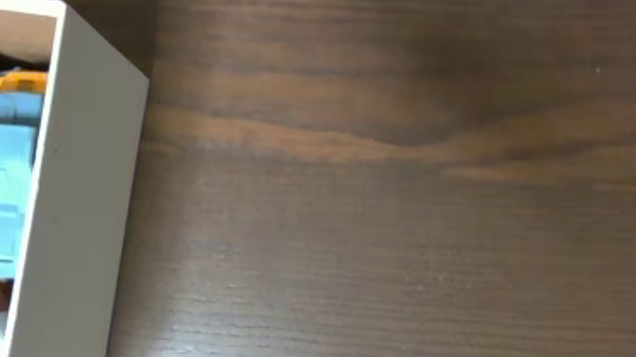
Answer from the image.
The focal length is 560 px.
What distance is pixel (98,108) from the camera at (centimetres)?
The depth is 23.2 centimeters.
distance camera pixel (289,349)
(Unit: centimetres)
It's roughly 28.1 centimeters from the lens.
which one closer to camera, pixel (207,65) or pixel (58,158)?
Looks like pixel (58,158).
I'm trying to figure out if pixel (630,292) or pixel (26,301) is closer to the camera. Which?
Pixel (26,301) sits closer.
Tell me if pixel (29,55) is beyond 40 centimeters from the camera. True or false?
False
